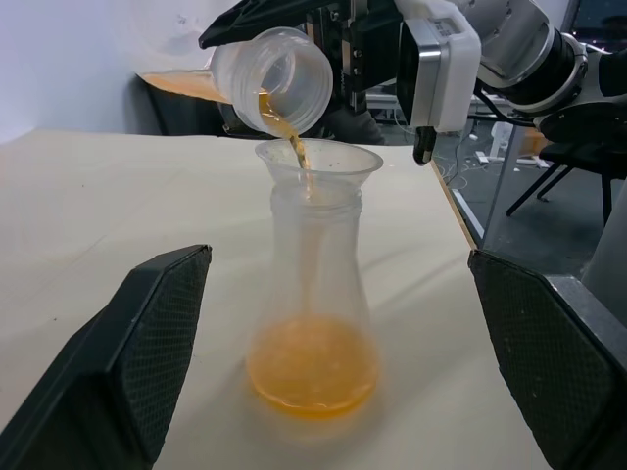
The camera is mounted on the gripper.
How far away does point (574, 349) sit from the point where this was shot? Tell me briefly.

Roughly 2.5 in.

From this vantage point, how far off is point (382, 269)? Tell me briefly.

I'd estimate 13.6 in.

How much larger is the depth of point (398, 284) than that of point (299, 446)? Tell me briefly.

It's 4.9 in farther away.

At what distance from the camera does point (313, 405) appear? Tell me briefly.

Roughly 8.5 in from the viewpoint.

